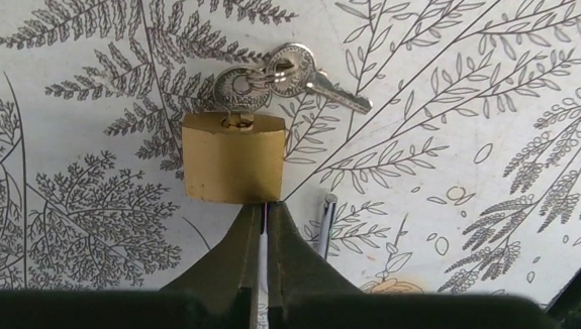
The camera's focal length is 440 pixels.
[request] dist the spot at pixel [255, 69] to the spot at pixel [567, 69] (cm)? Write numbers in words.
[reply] nine centimetres
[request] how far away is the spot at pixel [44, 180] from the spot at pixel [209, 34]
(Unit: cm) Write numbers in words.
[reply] eight centimetres
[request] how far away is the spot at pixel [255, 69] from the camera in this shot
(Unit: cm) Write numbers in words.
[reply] twelve centimetres
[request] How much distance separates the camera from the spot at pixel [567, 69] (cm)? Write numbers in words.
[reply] thirteen centimetres
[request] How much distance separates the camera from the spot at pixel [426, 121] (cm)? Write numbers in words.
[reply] fourteen centimetres
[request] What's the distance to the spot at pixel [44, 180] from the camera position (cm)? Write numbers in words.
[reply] fourteen centimetres
